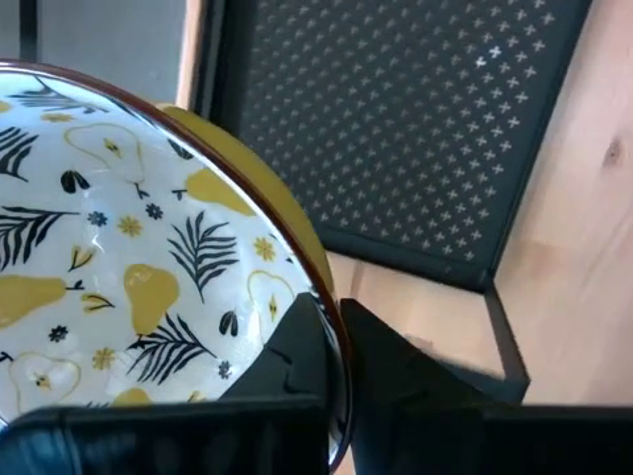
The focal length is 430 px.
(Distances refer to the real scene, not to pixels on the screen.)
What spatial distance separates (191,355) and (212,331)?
0.012 meters

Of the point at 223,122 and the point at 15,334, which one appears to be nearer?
the point at 15,334

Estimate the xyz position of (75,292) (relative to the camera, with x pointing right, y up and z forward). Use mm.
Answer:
(-85, -19, 146)

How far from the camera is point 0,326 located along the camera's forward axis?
5.34 inches

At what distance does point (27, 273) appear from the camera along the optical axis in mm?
138

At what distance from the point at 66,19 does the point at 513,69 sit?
1.462 metres

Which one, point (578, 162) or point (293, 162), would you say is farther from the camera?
point (293, 162)

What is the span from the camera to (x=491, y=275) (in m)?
0.316

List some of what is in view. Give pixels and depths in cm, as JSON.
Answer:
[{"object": "patterned bowl", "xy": [82, 251], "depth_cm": 14.3}]

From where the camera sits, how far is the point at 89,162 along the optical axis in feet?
0.413

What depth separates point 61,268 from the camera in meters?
0.143

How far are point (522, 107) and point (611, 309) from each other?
153mm

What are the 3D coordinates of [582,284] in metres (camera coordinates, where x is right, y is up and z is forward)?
(0.185, -0.033, 0.304)

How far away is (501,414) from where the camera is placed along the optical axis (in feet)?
0.121

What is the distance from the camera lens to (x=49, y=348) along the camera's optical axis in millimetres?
142

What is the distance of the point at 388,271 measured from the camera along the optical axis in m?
0.338

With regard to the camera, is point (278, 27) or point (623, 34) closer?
point (623, 34)

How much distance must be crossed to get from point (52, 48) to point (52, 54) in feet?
0.065
